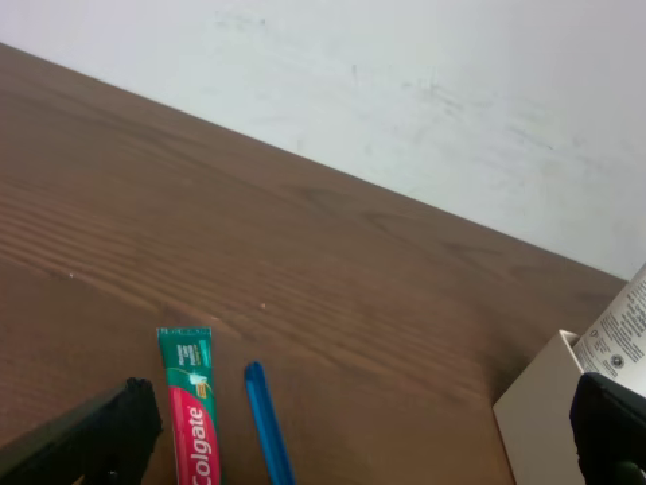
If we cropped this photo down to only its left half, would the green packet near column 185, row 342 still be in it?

yes

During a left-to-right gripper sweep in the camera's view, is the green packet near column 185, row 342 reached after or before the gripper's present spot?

before

